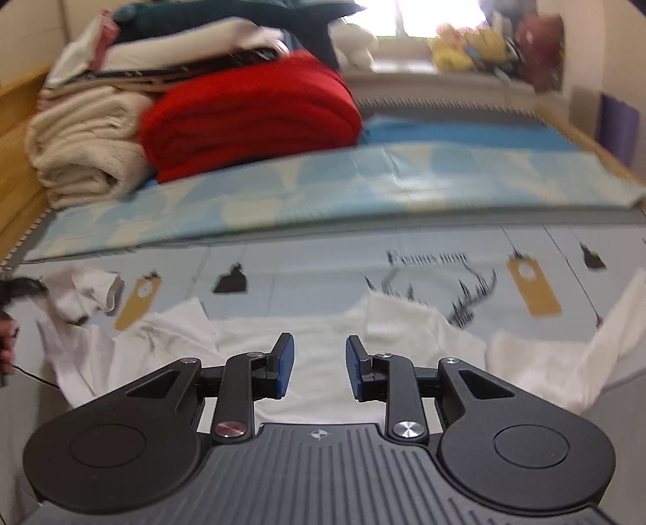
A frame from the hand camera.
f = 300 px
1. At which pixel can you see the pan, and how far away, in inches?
not found
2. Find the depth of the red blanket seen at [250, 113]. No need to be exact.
24 in
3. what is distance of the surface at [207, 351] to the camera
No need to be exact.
14 in
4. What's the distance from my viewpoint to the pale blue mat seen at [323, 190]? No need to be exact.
23 in
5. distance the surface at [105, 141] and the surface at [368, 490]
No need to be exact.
38 in
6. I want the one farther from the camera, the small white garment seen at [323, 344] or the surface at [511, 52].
the surface at [511, 52]
